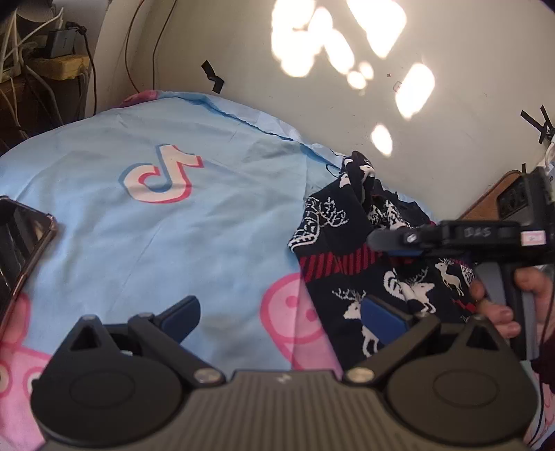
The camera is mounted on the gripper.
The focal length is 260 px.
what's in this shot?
A bed with a light blue sheet and dark clothing with red patches lying on it, with black gripper parts in the foreground and a hand holding another device on the right.
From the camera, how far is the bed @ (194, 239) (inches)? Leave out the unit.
7.7
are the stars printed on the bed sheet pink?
Those are pink musical notes, not stars.
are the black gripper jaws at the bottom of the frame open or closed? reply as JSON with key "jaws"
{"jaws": "open"}
